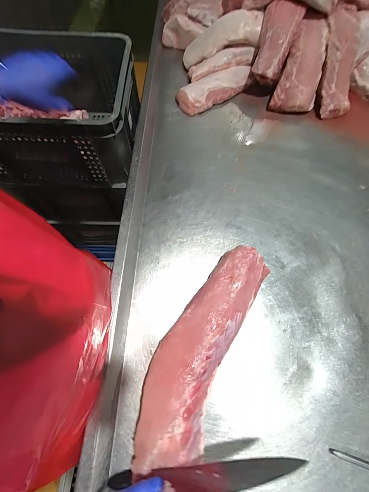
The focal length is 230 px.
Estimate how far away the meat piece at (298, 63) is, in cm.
78.2
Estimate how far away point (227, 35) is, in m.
0.784
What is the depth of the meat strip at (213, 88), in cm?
81.5
